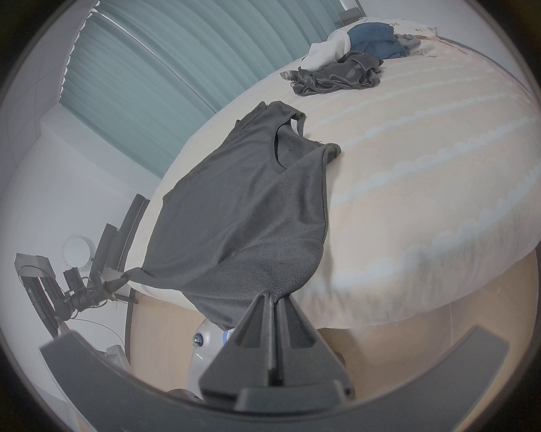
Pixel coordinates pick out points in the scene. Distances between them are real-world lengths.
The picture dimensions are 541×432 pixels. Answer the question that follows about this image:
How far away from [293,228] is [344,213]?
0.051m

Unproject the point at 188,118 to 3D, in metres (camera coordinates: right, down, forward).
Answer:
(-0.991, -1.174, 1.419)

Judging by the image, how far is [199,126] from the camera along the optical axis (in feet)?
5.034

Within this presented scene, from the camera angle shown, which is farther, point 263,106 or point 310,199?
point 263,106

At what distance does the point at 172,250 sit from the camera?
0.288 m

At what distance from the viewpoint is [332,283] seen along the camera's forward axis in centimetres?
11.3

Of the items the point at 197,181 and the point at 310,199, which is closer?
the point at 310,199

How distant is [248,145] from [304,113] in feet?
0.467

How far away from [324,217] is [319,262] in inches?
1.70

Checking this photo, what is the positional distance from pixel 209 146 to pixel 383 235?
2.063 ft

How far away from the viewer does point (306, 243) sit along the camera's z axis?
12.0 centimetres

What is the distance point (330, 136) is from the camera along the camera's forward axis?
19.0cm

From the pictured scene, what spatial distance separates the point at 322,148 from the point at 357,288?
145mm

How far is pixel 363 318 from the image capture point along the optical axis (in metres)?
0.097

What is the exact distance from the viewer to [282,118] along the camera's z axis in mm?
281

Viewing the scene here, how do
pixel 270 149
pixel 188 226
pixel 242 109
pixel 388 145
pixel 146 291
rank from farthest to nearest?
pixel 242 109 → pixel 146 291 → pixel 188 226 → pixel 270 149 → pixel 388 145

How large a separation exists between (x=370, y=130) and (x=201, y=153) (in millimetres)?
607

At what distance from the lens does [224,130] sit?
1.762 ft

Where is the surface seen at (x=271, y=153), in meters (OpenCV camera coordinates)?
(0.002, -0.110, 0.246)

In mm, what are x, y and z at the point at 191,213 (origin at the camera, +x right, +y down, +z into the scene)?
(-182, -5, 314)

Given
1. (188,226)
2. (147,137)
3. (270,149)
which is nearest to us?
(270,149)

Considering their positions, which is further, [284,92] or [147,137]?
[147,137]

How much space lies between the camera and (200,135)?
0.896 meters
